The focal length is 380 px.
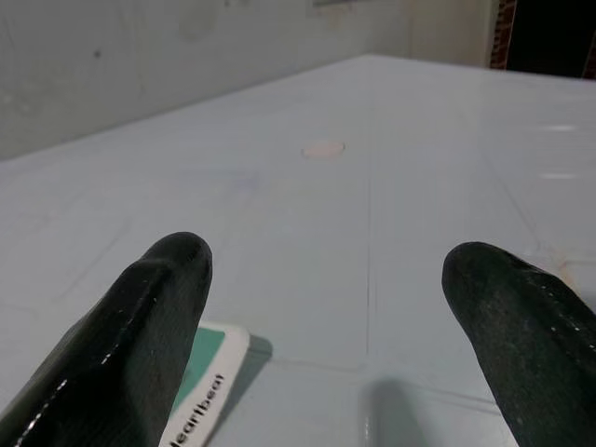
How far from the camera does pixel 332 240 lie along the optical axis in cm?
27.1

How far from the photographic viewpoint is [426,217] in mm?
276

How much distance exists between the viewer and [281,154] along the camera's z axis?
0.425 m

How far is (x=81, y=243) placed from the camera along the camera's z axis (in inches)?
13.02

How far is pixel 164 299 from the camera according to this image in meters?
0.070

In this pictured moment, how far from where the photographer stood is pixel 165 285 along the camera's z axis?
0.072 meters

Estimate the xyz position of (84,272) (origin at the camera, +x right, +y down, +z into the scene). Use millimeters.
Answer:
(-168, 37, 291)

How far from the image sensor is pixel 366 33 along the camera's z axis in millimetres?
881

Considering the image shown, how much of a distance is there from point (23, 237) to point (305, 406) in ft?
1.106

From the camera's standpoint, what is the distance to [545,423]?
0.220ft

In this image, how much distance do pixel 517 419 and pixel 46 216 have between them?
44.7cm

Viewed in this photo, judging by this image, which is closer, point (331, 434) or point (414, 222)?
point (331, 434)

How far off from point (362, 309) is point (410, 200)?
0.400 feet

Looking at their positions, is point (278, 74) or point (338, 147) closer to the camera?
point (338, 147)

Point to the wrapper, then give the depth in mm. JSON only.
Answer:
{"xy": [200, 373], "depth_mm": 191}

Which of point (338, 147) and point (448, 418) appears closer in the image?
point (448, 418)

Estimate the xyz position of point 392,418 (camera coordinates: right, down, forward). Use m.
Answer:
(0.040, 0.083, 0.160)

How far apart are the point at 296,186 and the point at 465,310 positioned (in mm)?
270
